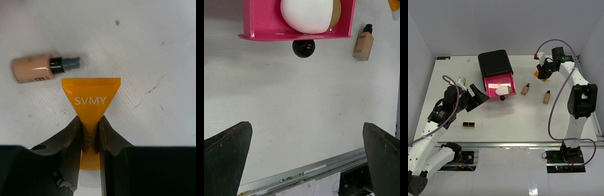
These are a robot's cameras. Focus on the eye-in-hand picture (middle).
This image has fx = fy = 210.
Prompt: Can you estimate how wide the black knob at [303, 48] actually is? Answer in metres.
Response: Around 0.029m.

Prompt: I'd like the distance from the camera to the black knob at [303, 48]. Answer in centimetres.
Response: Around 27.7cm.

